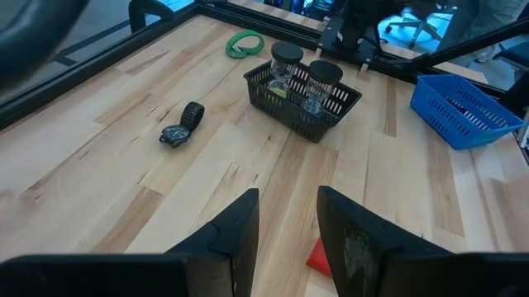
1. Which side should I shove the watch from, left or right, so it slides out of the frame across the closer side edge?
right
2. Does moving the watch to the image centre require decreasing its x-coordinate?
no
